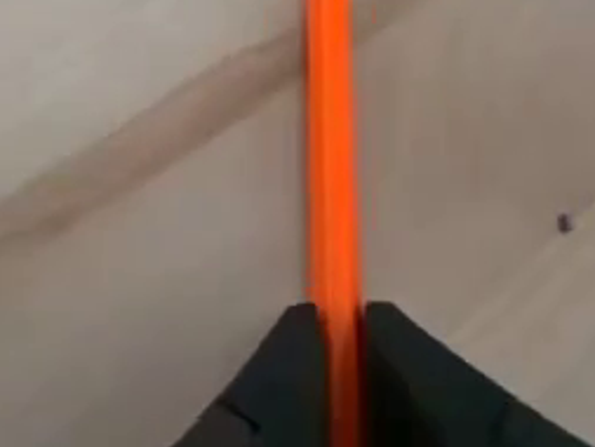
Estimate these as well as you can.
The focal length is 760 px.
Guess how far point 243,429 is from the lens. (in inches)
3 in
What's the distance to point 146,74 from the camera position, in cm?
12 cm
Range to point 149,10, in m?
0.12 m
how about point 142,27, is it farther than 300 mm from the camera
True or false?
false
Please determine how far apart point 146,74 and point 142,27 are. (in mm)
8 mm
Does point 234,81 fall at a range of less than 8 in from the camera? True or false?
true
